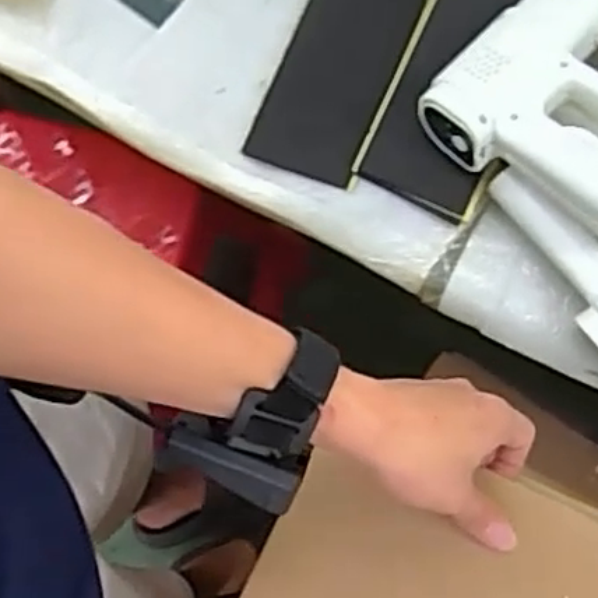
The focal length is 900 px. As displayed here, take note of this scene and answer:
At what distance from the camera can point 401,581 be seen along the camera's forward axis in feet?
1.776

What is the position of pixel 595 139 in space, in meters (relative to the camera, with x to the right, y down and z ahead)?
(0.211, -0.114, 0.623)

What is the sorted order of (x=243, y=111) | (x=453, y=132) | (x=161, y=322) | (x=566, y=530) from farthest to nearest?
(x=243, y=111) → (x=453, y=132) → (x=566, y=530) → (x=161, y=322)

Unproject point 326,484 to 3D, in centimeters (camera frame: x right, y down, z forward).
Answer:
(1.6, 10.4, 50.8)

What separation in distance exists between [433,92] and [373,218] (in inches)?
4.66

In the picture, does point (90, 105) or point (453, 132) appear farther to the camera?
point (90, 105)

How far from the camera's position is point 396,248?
72.1 centimetres

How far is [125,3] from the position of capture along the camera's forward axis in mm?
802

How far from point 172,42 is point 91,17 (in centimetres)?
7.2

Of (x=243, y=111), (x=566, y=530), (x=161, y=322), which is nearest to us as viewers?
(x=161, y=322)

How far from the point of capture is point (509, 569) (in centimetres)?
52.2

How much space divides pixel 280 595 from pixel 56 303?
273mm

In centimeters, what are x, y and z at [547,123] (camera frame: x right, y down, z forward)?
(17.9, -12.6, 63.7)

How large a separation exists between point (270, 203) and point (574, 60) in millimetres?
265

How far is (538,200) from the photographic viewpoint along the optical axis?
663mm

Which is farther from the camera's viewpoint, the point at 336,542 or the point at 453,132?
the point at 453,132

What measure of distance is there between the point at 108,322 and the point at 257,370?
67 millimetres

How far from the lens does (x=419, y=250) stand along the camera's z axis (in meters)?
0.716

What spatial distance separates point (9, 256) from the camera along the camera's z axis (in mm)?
358

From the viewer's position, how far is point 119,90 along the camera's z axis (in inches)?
30.72

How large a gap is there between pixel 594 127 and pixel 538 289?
0.140m

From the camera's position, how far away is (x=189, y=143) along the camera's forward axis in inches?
29.70

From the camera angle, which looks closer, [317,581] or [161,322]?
[161,322]
